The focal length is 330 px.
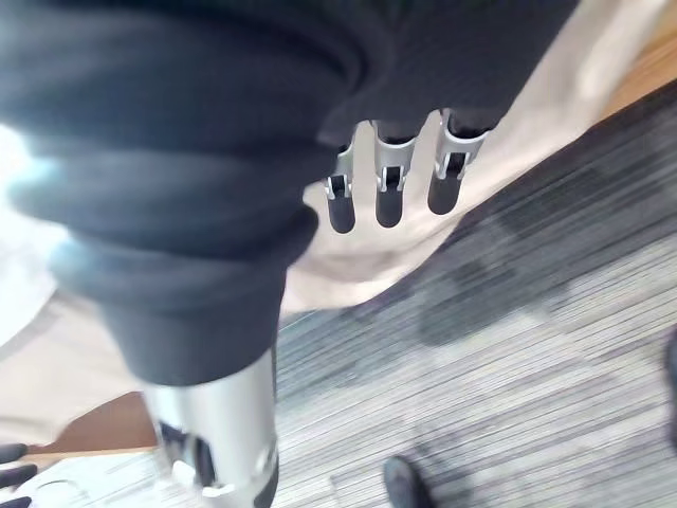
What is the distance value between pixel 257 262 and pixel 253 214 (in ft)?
0.042

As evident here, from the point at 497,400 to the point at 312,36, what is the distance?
0.566 metres

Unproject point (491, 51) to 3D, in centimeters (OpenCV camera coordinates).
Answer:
(3.9, -5.0, 7.7)

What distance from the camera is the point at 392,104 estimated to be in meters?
0.086

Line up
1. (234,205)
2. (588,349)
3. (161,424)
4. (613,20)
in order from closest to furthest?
1. (234,205)
2. (161,424)
3. (613,20)
4. (588,349)

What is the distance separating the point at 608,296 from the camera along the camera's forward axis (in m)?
0.483

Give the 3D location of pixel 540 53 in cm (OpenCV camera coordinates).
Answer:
(5.5, -5.5, 8.5)

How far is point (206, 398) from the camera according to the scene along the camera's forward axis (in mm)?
103

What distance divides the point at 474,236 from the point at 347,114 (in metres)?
0.585

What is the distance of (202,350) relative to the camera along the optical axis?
0.093 m

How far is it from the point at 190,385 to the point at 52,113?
0.248ft

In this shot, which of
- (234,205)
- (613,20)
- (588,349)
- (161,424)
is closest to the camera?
(234,205)

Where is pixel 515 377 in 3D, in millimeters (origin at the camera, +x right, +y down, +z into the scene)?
(288, 160, 500)

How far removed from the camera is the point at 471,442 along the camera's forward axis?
19.67 inches

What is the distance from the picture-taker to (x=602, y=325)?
0.474 metres

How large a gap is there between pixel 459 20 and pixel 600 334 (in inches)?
22.20

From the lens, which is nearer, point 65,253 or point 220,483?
point 65,253

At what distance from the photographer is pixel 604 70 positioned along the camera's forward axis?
0.758 feet

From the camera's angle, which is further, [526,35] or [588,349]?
[588,349]

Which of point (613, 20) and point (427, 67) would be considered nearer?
point (427, 67)

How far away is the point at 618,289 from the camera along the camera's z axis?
1.576 feet

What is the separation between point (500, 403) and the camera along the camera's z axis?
1.634 feet

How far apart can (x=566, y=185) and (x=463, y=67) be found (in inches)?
24.27
